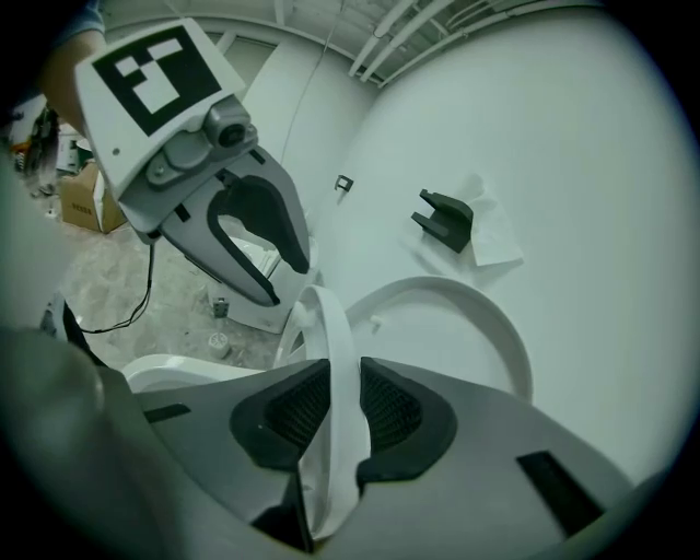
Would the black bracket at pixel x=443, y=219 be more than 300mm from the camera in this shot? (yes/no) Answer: yes
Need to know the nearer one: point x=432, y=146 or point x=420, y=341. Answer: point x=420, y=341
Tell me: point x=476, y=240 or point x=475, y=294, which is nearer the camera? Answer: point x=475, y=294
